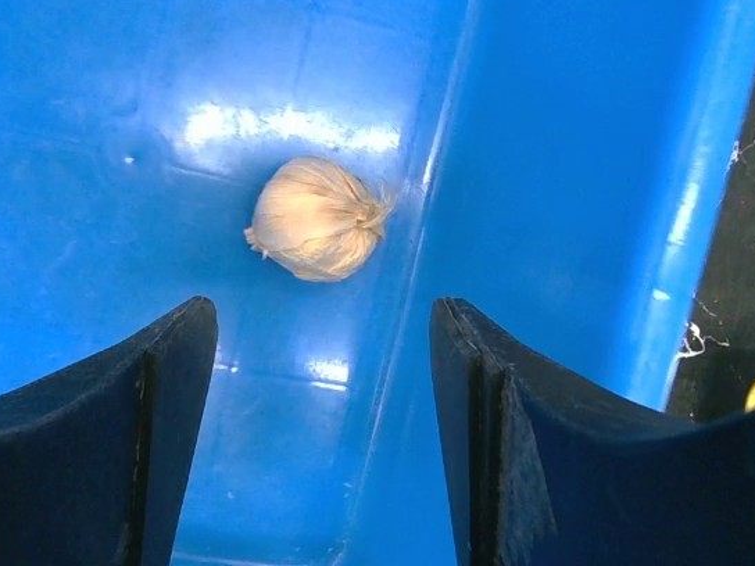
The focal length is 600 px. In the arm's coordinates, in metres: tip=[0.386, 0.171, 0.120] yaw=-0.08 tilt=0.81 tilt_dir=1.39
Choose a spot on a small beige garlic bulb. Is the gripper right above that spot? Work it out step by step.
Small beige garlic bulb: pixel (318, 218)
Where the gripper would land: (308, 275)
Gap right in the picture: about 0.003 m
Gap up in the picture: about 0.019 m
Picture right, in the arm's axes = (cos(yaw), sin(yaw)) = (cos(-0.08), sin(-0.08)) = (0.997, -0.080)
Picture up, in the arm's axes = (-sin(yaw), cos(yaw)) = (0.080, 0.997)
Move = gap right * picture right + gap up * picture up = 0.003 * (0.997, -0.080) + 0.019 * (0.080, 0.997) = (0.005, 0.019) m
Goal = tip + move = (0.386, 0.171) + (0.005, 0.019) = (0.391, 0.190) m
Length of the move = sqrt(0.005^2 + 0.019^2) = 0.01965 m
Lined up (within 0.02 m)? 0.01965 < 0.02, so yes
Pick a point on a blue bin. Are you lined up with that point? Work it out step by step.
Blue bin: pixel (57, 65)
Where the gripper would land: (308, 275)
Gap right in the picture: about -0.092 m
Gap up in the picture: about 0.077 m
Picture right, in the arm's axes = (cos(yaw), sin(yaw)) = (cos(-0.08), sin(-0.08)) = (0.997, -0.080)
Picture up, in the arm's axes = (-sin(yaw), cos(yaw)) = (0.080, 0.997)
Move = gap right * picture right + gap up * picture up = -0.092 * (0.997, -0.080) + 0.077 * (0.080, 0.997) = (-0.086, 0.084) m
Goal = tip + move = (0.386, 0.171) + (-0.086, 0.084) = (0.300, 0.255) m
Length of the move = sqrt((-0.086)^2 + 0.084^2) = 0.120 m
Lined up (within 0.02 m)? 0.120 >= 0.02, so no
